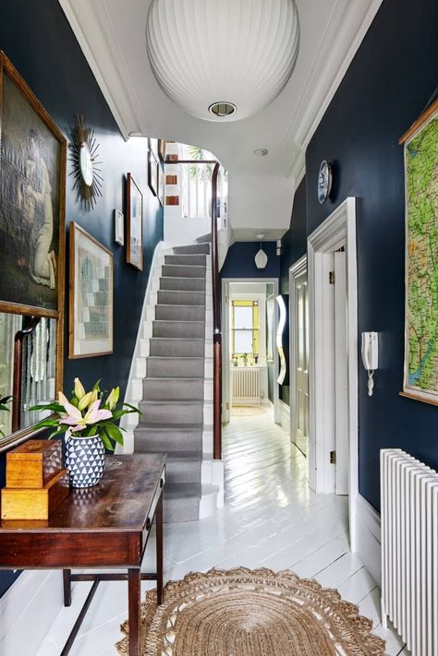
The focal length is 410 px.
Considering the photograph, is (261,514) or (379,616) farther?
(261,514)

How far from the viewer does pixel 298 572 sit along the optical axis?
223 cm

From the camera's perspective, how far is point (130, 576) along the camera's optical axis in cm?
128

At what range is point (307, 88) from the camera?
300 centimetres

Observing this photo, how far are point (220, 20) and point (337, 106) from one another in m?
1.60

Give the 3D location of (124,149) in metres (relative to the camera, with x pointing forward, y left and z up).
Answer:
(3.50, 0.80, 1.52)

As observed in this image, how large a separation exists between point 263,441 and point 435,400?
3814 mm

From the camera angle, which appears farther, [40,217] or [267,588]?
[267,588]

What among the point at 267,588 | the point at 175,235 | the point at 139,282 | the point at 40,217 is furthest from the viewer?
the point at 175,235

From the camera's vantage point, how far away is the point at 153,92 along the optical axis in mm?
3021

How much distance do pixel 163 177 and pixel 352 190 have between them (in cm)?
383

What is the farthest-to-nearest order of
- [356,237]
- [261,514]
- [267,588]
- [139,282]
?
[139,282] > [261,514] > [356,237] > [267,588]

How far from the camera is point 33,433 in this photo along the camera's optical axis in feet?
5.39

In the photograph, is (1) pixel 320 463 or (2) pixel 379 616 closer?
(2) pixel 379 616

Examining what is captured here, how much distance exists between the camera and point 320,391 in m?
3.42

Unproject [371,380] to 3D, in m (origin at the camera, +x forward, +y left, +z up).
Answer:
(2.21, -0.81, -0.28)

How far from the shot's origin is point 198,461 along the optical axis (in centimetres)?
310

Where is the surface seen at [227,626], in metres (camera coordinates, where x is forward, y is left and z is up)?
(1.82, -0.04, -1.31)

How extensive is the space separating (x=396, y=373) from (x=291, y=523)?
149 cm

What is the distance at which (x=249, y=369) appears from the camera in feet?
27.5

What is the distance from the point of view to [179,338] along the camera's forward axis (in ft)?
14.5

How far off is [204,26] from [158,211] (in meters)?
3.97

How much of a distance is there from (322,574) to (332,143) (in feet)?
9.14
